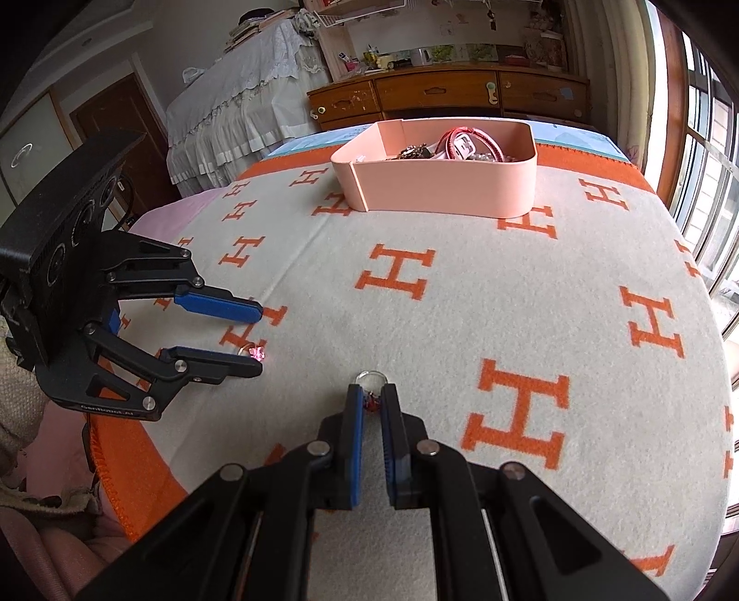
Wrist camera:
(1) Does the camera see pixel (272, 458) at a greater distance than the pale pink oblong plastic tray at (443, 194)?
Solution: No
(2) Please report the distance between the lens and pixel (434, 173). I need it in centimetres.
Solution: 18.0 centimetres
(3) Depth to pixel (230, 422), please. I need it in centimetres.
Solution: 14.3 centimetres
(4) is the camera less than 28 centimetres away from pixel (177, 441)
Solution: Yes
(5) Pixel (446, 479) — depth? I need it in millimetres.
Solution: 65 millimetres
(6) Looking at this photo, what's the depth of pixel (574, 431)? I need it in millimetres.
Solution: 93 millimetres
